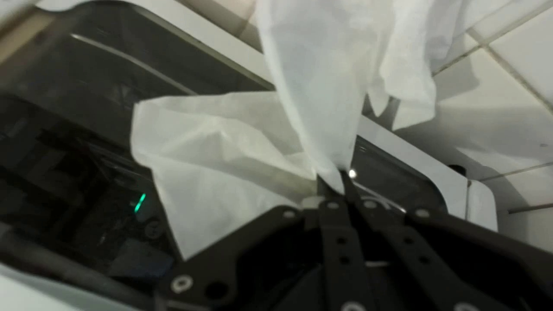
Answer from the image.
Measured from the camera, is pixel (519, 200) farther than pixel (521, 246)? yes
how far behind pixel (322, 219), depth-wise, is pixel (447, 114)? 102 mm
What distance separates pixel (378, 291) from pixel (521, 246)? 55 mm
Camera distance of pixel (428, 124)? 233 mm
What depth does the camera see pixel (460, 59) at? 183 mm
